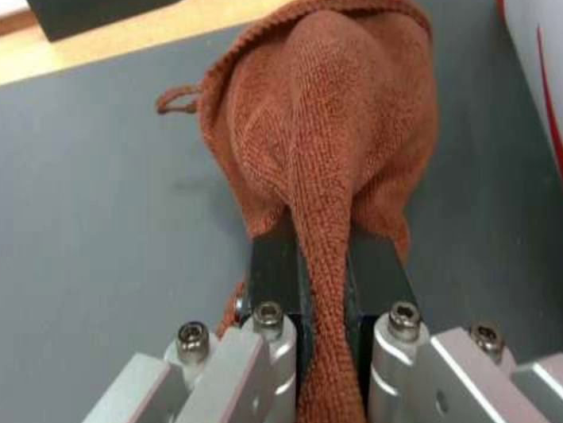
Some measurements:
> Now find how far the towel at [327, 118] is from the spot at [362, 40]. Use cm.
3.2 cm.
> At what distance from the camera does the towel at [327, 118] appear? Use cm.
12.6 cm.
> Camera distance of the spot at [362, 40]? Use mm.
142 mm.
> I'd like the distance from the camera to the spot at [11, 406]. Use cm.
17.0 cm.
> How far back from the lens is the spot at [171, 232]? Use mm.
218 mm.
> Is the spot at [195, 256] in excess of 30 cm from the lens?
Nope.
